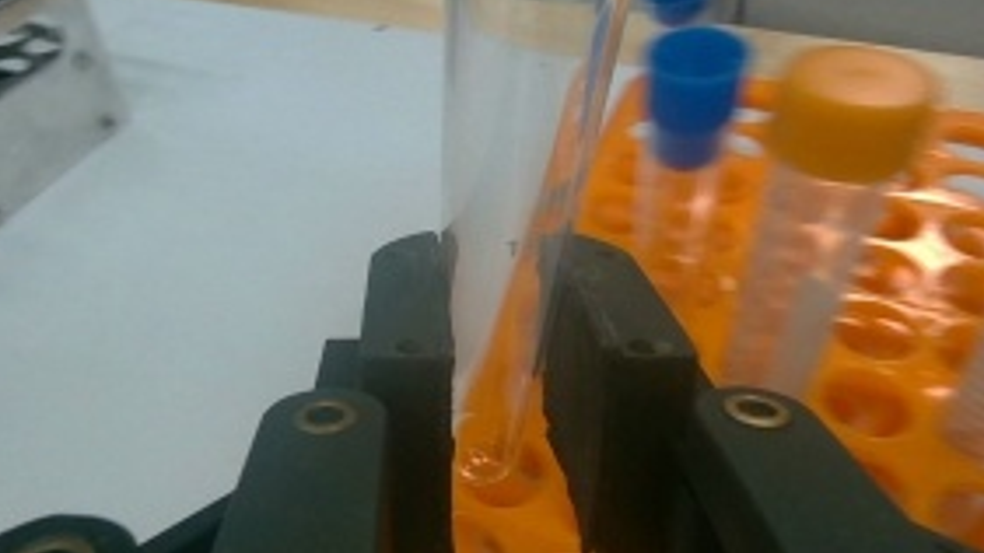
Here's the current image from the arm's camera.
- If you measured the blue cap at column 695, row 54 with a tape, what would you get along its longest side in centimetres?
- 2.2 centimeters
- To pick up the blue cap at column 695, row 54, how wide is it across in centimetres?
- 1.3 centimeters
